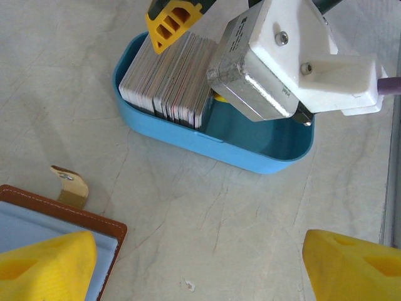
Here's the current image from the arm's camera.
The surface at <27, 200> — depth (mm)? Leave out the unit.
189
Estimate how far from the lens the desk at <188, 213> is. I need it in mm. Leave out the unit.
219
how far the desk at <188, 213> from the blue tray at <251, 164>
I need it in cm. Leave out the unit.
7.2
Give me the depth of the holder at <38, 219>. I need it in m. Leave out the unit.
0.184
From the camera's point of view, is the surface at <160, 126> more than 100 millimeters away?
Yes
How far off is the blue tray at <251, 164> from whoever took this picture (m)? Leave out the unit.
0.226
